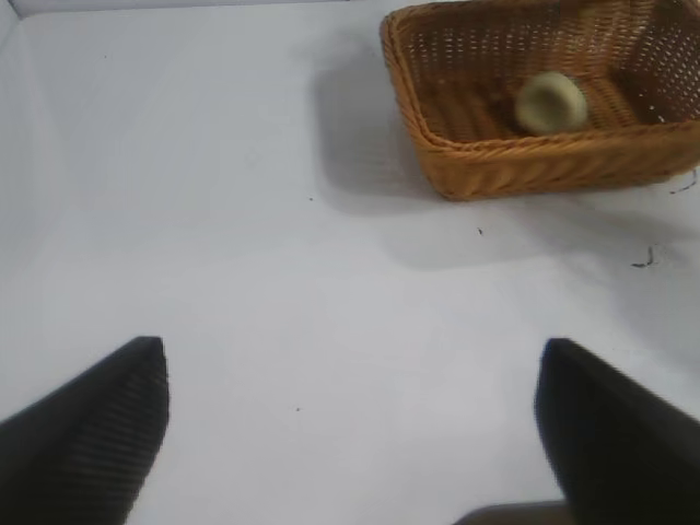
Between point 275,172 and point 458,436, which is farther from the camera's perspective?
point 275,172

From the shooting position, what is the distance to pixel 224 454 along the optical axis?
1.066 ft

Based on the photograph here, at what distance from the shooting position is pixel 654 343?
0.367 meters

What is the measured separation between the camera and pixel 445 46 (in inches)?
19.35

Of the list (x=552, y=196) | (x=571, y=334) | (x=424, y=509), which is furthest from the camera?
(x=552, y=196)

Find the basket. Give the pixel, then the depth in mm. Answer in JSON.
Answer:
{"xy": [525, 164], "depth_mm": 388}

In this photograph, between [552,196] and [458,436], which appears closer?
[458,436]

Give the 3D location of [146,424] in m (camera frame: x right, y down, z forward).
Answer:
(-0.041, 0.035, 0.111)

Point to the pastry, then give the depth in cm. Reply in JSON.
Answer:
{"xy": [549, 101], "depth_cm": 45.1}

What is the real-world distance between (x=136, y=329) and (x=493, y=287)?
0.243 meters

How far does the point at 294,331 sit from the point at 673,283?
26.3cm

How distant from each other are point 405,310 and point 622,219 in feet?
0.610

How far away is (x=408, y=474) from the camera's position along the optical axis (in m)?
0.316

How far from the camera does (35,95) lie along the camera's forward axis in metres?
0.521

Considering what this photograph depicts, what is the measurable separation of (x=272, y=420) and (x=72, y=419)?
0.261 metres

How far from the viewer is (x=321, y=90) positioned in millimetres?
524

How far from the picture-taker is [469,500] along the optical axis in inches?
12.16

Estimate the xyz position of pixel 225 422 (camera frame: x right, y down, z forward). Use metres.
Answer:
(-0.077, 0.103, 0.335)

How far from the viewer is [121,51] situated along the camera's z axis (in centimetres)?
56.0
